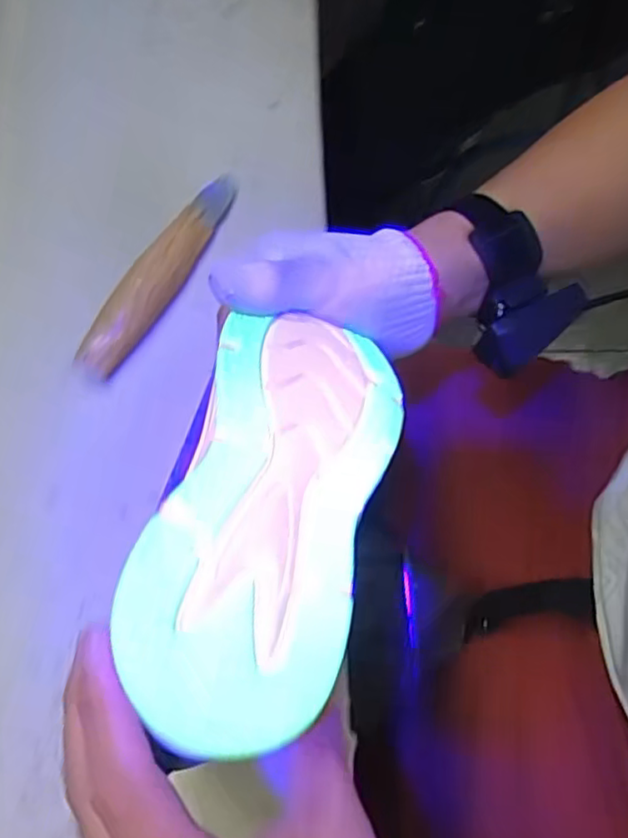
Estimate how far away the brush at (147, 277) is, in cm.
44.2
